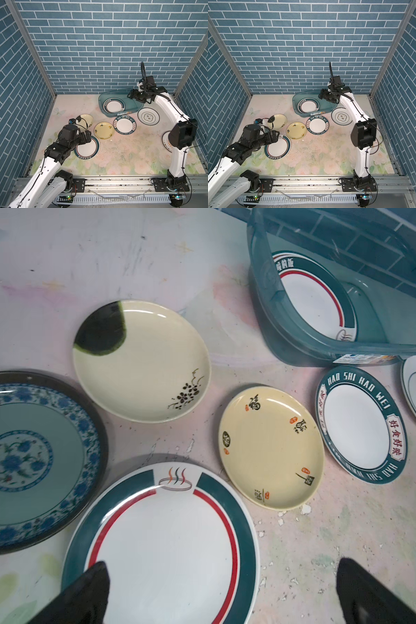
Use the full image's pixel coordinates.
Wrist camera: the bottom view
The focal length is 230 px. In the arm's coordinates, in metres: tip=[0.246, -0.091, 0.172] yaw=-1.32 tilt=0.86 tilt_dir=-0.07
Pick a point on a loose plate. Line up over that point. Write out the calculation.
Loose plate: at (168, 540)
Spot straight below the gripper: (168, 536)
Error right in the picture: about 0.000 m
Error up in the picture: about -0.003 m
Picture right, in the arm's axes = (cos(yaw), sin(yaw)) = (cos(-1.32), sin(-1.32)) = (0.248, -0.969)
Picture up, in the arm's axes = (-sin(yaw), cos(yaw)) = (0.969, 0.248)
Move = error right * picture right + error up * picture up = 0.000 * (0.248, -0.969) + (-0.003) * (0.969, 0.248) = (-0.003, -0.001) m
Target = tip + move = (0.246, -0.091) + (-0.003, -0.001) = (0.243, -0.092) m
Distance to move = sqrt((-0.003)^2 + (-0.001)^2) = 0.003 m
Already lined up (within 0.02 m)? 0.003 < 0.02, so yes
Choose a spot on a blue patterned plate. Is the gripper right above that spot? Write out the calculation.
Blue patterned plate: at (2, 459)
Spot straight below the gripper: (168, 536)
Error right in the picture: about -0.153 m
Error up in the picture: about 0.063 m
Picture right, in the arm's axes = (cos(yaw), sin(yaw)) = (cos(-1.32), sin(-1.32)) = (0.248, -0.969)
Picture up, in the arm's axes = (-sin(yaw), cos(yaw)) = (0.969, 0.248)
Move = error right * picture right + error up * picture up = -0.153 * (0.248, -0.969) + 0.063 * (0.969, 0.248) = (0.023, 0.164) m
Target = tip + move = (0.246, -0.091) + (0.023, 0.164) = (0.269, 0.073) m
Distance to move = sqrt(0.023^2 + 0.164^2) = 0.166 m
Lined up (within 0.02 m)? 0.166 >= 0.02, so no
